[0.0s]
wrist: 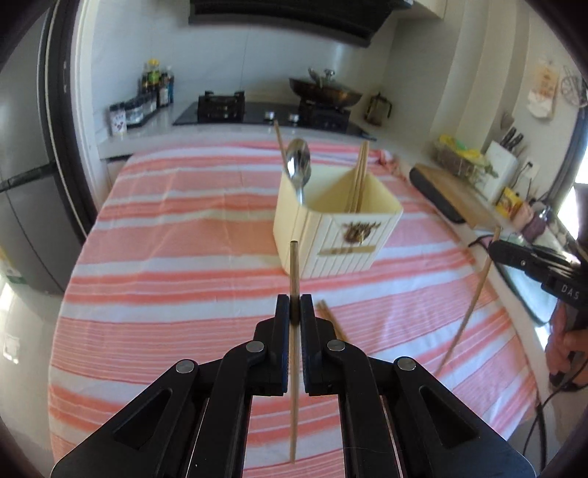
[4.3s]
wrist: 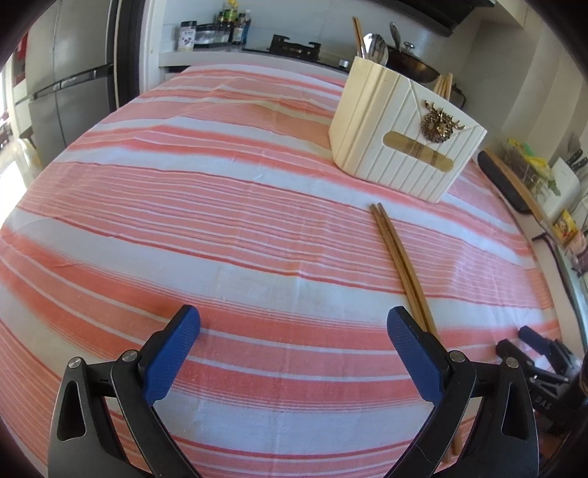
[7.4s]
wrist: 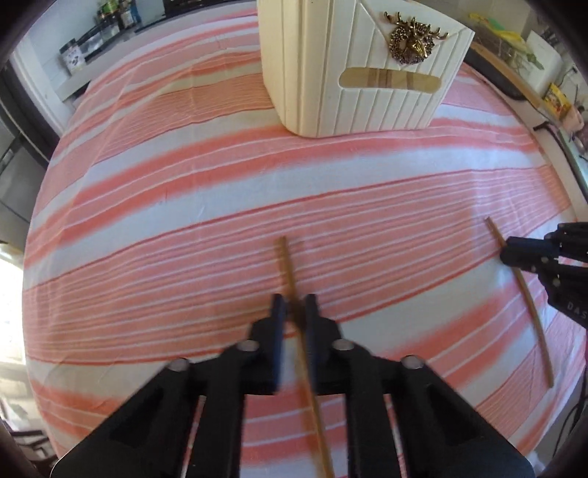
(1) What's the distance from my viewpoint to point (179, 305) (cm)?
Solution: about 12.3 centimeters
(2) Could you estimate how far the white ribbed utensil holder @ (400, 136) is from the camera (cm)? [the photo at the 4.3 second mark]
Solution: about 18.9 centimeters
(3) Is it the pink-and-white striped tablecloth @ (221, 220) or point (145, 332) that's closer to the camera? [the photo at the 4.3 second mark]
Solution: point (145, 332)
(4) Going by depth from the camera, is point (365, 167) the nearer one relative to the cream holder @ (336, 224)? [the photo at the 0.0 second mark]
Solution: no
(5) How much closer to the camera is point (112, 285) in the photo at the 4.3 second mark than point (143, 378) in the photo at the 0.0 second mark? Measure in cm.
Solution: 8.1 centimeters
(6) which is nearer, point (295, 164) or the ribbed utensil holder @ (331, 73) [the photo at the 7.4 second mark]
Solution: the ribbed utensil holder @ (331, 73)
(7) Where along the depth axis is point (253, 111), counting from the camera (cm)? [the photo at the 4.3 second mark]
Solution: about 28.6 centimeters
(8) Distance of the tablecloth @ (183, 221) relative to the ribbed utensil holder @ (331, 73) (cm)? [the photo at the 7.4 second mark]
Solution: about 13.8 centimeters
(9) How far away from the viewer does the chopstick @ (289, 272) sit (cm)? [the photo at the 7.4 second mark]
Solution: about 13.2 centimeters
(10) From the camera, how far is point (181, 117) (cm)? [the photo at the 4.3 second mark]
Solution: about 24.1 centimeters
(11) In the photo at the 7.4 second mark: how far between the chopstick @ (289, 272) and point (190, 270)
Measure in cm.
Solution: about 6.2 centimeters
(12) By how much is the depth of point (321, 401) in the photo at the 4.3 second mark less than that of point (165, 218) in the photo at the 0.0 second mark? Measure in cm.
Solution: 27.6 centimeters
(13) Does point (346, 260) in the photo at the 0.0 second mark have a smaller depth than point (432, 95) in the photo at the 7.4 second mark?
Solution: no
